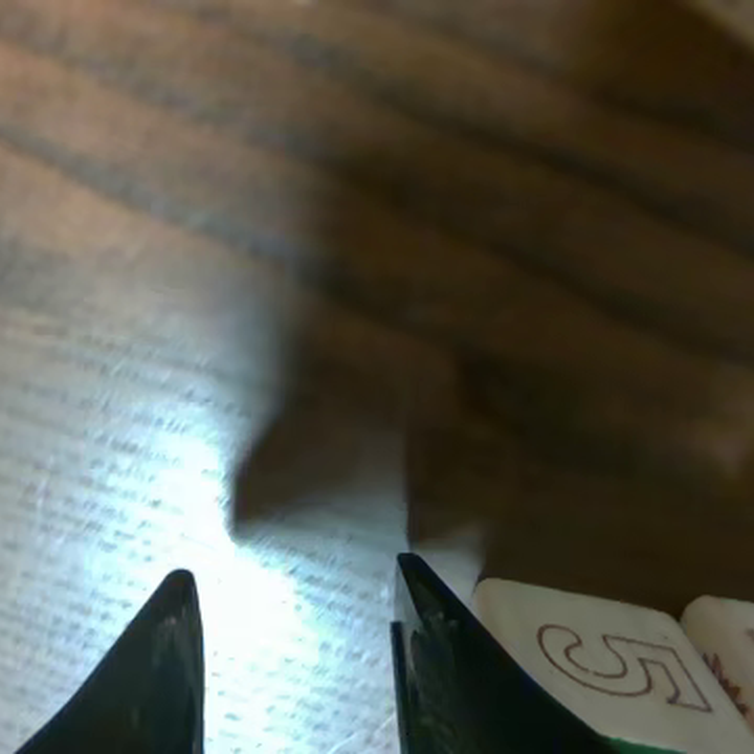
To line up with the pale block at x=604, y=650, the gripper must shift right.
